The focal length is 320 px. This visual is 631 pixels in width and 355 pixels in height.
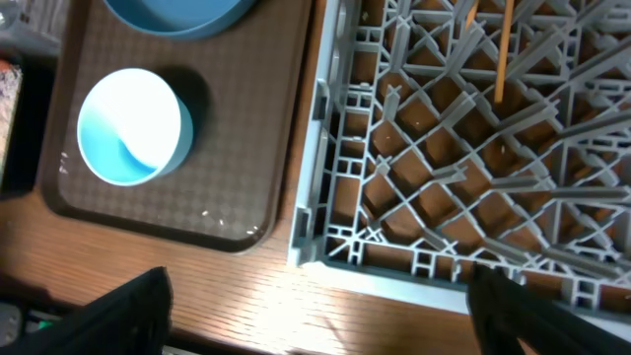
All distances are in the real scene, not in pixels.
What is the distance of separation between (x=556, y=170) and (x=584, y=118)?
0.051 meters

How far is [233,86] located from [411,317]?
0.999 ft

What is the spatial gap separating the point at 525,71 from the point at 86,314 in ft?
1.083

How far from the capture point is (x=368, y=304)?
0.319 m

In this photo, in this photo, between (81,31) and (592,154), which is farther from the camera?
(81,31)

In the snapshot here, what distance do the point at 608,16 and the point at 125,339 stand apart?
1.341ft

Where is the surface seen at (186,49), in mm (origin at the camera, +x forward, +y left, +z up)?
(368, 145, 146)

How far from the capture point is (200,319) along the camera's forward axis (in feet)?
1.148

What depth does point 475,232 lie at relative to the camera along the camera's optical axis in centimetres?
29.8

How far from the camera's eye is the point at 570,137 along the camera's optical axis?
27.0 centimetres

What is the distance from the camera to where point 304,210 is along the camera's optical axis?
9.75 inches

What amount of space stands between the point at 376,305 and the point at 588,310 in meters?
0.177

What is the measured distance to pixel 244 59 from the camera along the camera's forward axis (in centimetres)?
35.5

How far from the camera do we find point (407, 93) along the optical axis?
1.027 ft

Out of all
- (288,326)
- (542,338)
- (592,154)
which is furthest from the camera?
(288,326)

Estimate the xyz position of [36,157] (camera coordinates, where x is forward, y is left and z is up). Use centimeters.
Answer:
(39.4, 34.3, 2.3)

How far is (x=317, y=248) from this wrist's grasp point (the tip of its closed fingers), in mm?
200

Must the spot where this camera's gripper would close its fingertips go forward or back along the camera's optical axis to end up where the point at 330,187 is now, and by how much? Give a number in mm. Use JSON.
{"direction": "forward", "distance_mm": 218}

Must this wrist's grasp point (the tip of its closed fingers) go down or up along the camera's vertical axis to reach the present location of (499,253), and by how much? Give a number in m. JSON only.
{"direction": "down", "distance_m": 0.030}

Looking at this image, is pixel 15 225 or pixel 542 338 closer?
pixel 542 338

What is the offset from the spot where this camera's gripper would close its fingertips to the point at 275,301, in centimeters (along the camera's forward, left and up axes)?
(24.1, 3.9, -9.7)

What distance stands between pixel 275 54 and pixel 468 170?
0.762ft

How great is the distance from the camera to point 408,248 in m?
0.299

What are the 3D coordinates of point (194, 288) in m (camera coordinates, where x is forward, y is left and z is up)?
(0.354, 0.131, -0.125)

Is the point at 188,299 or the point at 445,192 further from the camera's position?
the point at 188,299

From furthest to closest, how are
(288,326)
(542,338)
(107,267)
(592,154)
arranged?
1. (107,267)
2. (288,326)
3. (592,154)
4. (542,338)

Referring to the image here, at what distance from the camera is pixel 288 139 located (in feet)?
1.098
